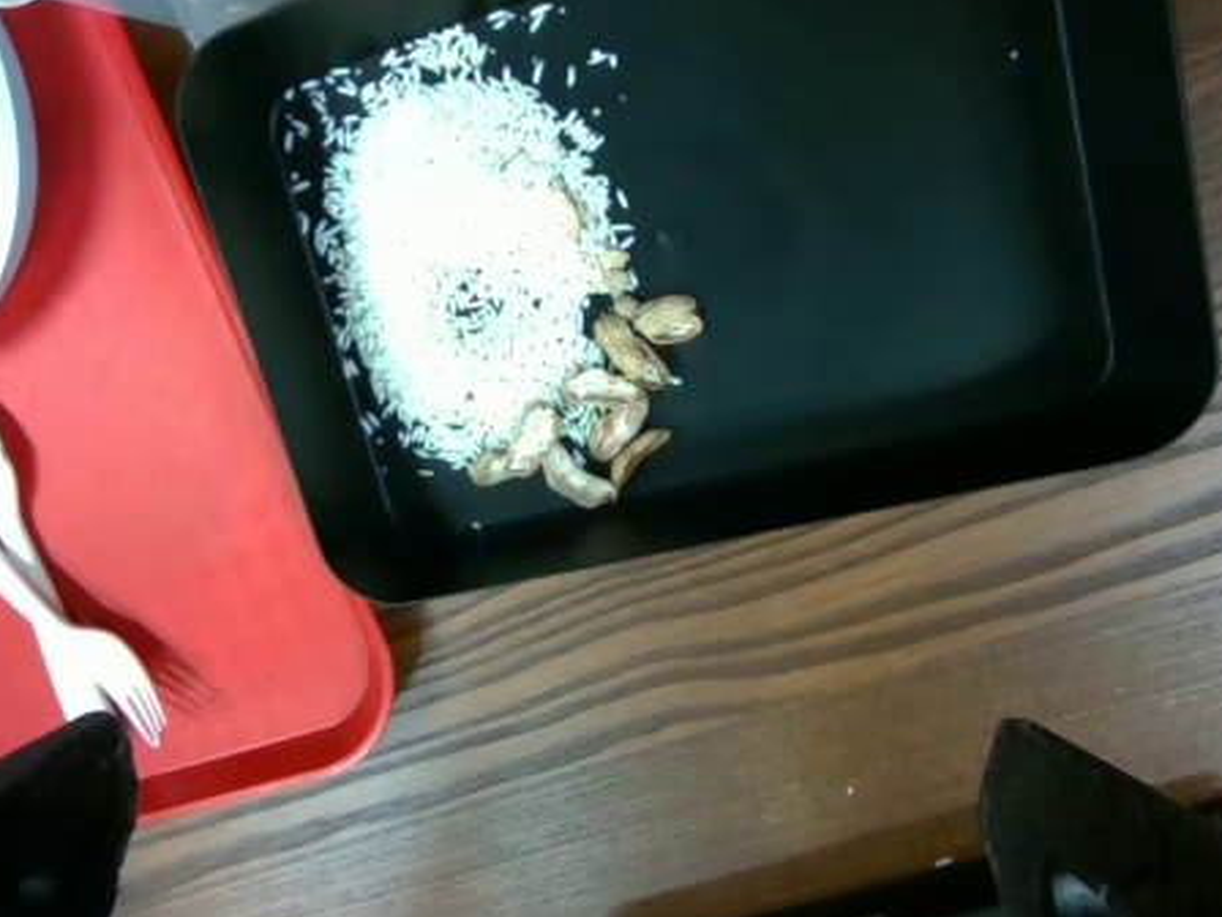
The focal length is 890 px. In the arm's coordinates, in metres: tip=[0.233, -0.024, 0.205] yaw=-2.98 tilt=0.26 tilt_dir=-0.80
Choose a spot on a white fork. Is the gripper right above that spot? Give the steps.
White fork: at (94, 645)
Where the gripper would land: (655, 406)
Offset right in the image ≈ -0.223 m
Offset up in the image ≈ -0.105 m
Image right, in the arm's axes = (cos(yaw), sin(yaw)) = (cos(-2.98), sin(-2.98)) = (-0.987, -0.161)
Image up, in the arm's axes = (-sin(yaw), cos(yaw)) = (0.161, -0.987)
Move = offset right · image right + offset up · image up = -0.223 · (-0.987, -0.161) + (-0.105) · (0.161, -0.987) = (0.203, 0.140) m
New position = tip + move = (0.233, -0.024) + (0.203, 0.140) = (0.436, 0.116) m
Length of the move = √(0.203² + 0.140²) = 0.247 m
Lined up (within 0.02 m)? 0.247 ≥ 0.02, so no
